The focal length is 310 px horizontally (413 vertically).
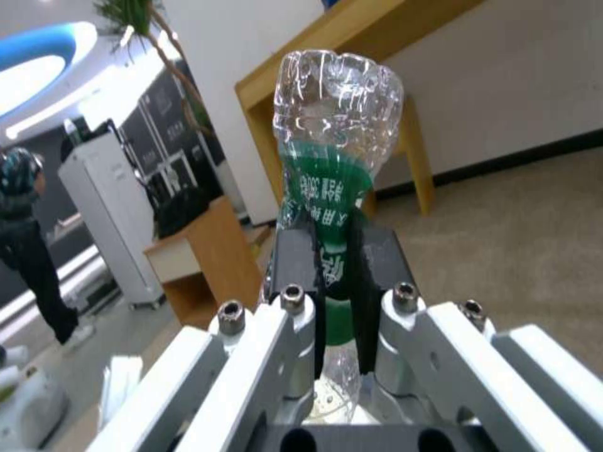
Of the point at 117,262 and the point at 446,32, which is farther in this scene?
the point at 117,262

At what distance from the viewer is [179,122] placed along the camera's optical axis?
10.288ft

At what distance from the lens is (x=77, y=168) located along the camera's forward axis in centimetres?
224.6

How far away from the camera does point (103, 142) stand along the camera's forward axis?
2.29 m

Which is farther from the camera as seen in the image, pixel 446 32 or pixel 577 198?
pixel 446 32

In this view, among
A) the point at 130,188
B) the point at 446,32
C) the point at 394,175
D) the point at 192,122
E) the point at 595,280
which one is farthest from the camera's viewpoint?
the point at 192,122

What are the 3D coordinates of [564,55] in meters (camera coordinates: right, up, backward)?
(0.976, 0.477, -1.130)

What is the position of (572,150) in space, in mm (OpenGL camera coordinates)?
(1078, 228, -1208)

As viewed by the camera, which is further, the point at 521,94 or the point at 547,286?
the point at 521,94

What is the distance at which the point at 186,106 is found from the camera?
297.3cm

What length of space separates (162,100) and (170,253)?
2129mm

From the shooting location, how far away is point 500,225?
108.8cm

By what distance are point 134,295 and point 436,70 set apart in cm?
255.0

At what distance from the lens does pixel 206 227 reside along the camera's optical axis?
151.8cm

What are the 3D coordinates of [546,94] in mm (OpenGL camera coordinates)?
(965, 392, -1198)

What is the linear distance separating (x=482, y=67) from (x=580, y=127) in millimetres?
398

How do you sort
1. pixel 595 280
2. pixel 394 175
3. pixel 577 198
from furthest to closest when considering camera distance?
pixel 394 175 > pixel 577 198 > pixel 595 280

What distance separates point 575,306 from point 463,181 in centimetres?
80.7

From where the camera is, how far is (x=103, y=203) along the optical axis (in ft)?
7.39

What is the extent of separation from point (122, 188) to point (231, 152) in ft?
2.83

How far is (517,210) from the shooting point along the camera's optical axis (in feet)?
3.63

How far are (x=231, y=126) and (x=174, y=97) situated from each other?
1176mm

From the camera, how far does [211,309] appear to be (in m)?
1.66
